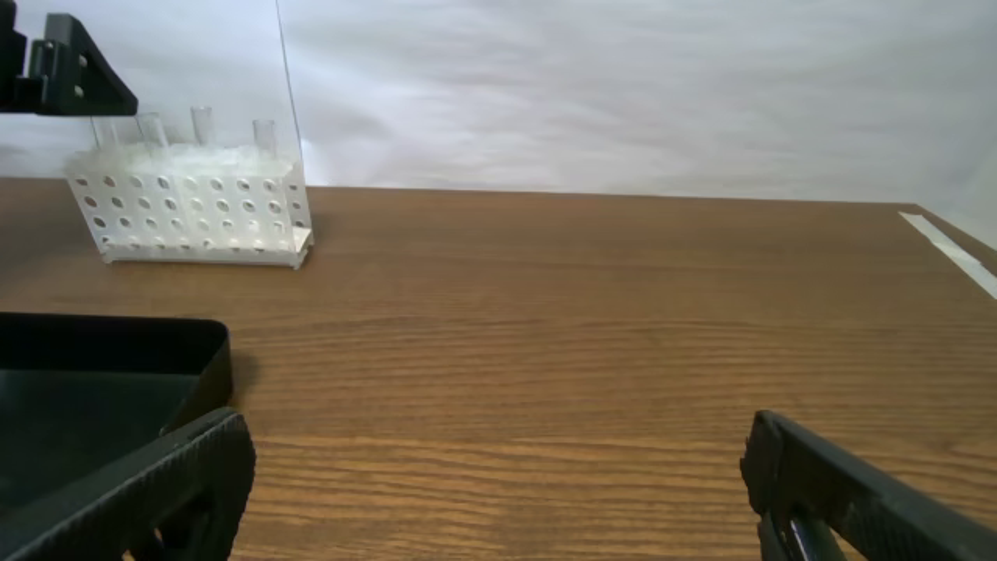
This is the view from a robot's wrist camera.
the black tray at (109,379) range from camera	32.8 cm
